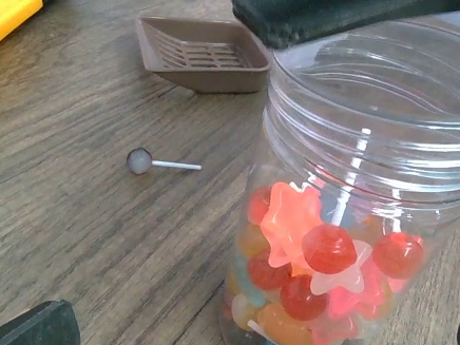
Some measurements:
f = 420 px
The arm's lateral step to align the jaws with the brown slotted tray at pixel (204,55) is 2.1 inches left.
The approach-axis offset between the TCP and the brown slotted tray at pixel (204,55) is 11.6 inches.
